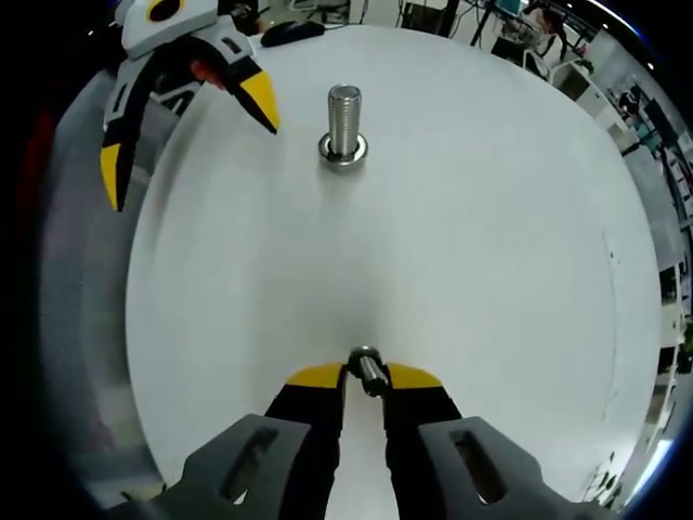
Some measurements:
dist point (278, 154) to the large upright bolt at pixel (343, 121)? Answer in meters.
approx 0.074 m

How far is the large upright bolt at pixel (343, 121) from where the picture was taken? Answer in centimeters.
About 11.9 cm.

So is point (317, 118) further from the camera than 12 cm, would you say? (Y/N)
Y

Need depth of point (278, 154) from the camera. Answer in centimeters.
About 16.7 cm from the camera.

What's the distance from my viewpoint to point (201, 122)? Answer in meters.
It's roughly 0.178 m from the lens.

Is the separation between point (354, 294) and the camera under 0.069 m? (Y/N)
N

